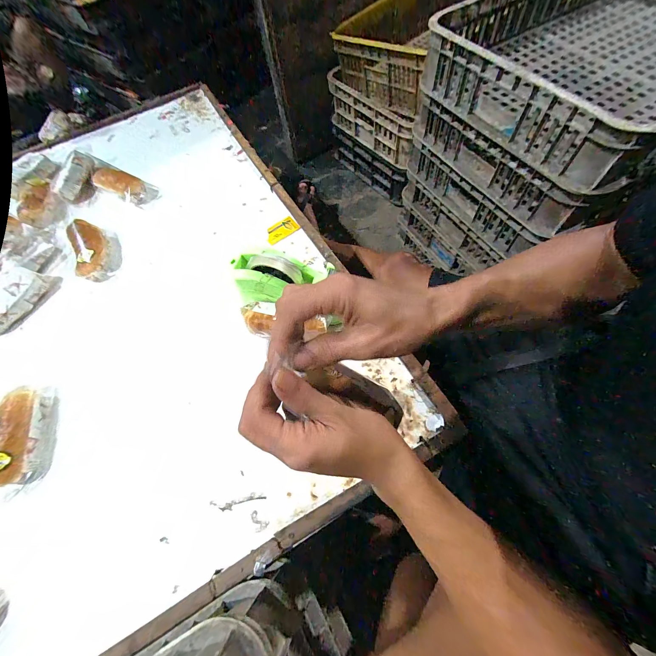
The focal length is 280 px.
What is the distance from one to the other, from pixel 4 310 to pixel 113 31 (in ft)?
4.375

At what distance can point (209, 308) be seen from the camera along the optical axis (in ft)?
1.813

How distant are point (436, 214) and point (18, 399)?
3.003ft

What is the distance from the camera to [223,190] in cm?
69.1

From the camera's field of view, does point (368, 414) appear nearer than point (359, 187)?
Yes

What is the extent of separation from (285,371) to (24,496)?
20.57 inches

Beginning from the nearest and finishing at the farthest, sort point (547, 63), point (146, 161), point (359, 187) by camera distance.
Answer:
point (547, 63)
point (146, 161)
point (359, 187)

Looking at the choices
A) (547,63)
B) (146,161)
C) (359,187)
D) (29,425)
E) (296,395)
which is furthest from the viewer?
(359,187)

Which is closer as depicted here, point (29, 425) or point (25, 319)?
point (29, 425)

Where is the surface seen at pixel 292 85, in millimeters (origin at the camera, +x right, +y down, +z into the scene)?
(-120, -821, 948)

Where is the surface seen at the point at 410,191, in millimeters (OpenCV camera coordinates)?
(218, -362, 743)

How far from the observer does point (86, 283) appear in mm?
585

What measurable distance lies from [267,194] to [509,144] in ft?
1.591

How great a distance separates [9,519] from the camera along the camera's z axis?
40.2cm

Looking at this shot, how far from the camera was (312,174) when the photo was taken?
114.4cm

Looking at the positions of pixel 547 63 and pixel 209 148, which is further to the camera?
pixel 209 148

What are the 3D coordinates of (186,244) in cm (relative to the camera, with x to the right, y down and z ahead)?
(-31.8, -18.8, 63.0)

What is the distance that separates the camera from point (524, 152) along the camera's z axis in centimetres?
43.2

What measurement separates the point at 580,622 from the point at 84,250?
0.847 meters

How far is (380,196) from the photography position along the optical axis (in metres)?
1.023

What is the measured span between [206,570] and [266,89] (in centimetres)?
134.1

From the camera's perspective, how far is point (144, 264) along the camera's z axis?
0.607 m

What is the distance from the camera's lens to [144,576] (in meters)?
0.361
